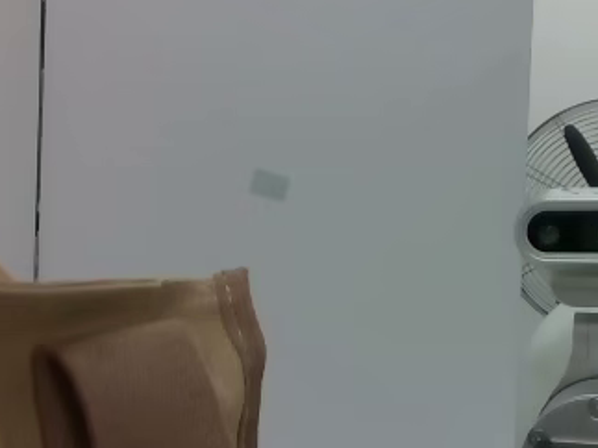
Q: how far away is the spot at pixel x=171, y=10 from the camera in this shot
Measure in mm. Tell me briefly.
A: The depth of the spot at pixel x=171, y=10 is 982 mm.
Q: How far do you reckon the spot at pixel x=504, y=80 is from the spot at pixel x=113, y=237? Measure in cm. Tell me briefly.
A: The spot at pixel x=504, y=80 and the spot at pixel x=113, y=237 are 36.6 cm apart.
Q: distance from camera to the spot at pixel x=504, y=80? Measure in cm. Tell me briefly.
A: Along the camera's viewing axis, the spot at pixel x=504, y=80 is 90.6 cm out.
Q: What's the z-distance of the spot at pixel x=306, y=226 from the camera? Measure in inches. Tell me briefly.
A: In camera coordinates, the spot at pixel x=306, y=226 has a depth of 37.7 in.
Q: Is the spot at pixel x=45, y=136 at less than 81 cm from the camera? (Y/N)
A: N
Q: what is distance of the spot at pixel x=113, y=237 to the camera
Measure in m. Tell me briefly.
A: The distance between the lens and the spot at pixel x=113, y=237 is 1.004 m.
